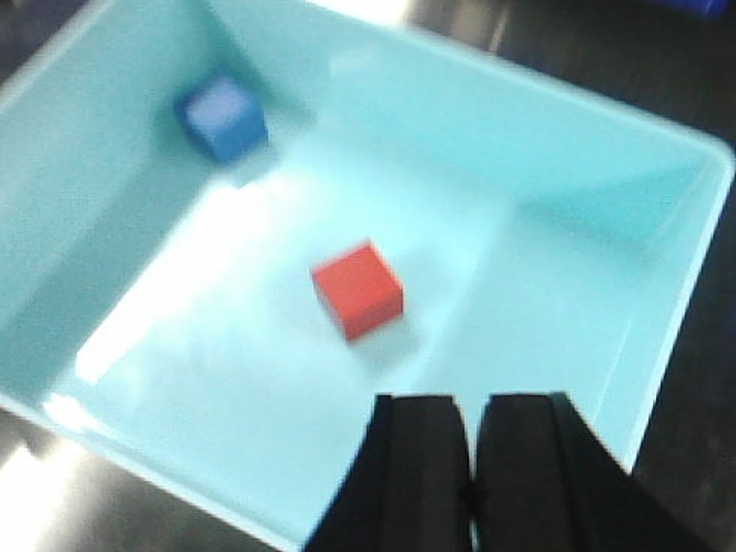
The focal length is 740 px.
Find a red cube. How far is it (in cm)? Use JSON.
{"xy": [356, 288], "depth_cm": 37.7}
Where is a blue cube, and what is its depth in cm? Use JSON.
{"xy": [220, 118], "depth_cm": 43.0}
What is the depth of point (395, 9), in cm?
53.8
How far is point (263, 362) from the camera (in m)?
0.390
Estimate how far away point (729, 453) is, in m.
0.392
